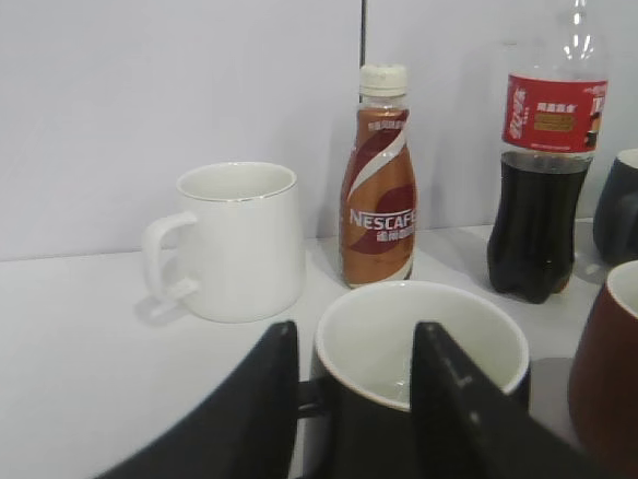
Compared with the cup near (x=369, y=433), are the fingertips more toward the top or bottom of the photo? The fingertips are nearer the top of the photo than the cup near (x=369, y=433).
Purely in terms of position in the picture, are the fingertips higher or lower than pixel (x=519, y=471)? In the picture, the fingertips appear higher than pixel (x=519, y=471).
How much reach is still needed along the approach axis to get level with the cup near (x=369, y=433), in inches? The cup near (x=369, y=433) is 1.5 inches ahead.
